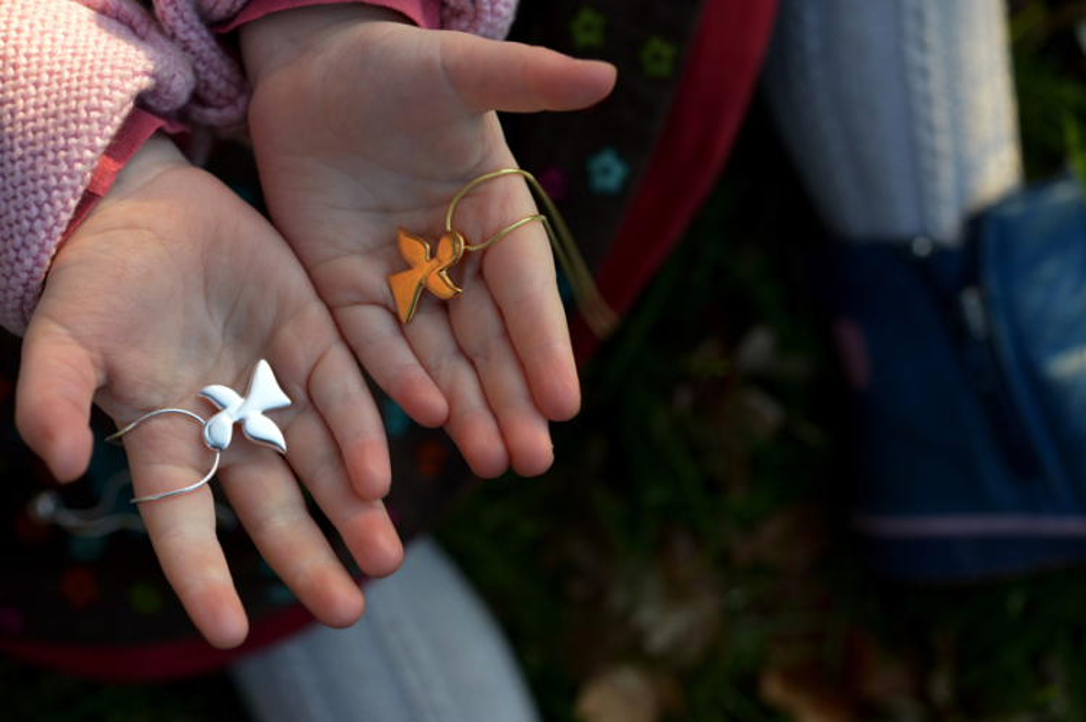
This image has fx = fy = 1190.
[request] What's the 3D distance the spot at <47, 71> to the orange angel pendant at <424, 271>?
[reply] Around 101 mm.
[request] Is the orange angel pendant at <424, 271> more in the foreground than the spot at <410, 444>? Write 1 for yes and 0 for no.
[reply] 1
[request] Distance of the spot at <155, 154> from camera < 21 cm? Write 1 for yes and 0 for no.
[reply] 0
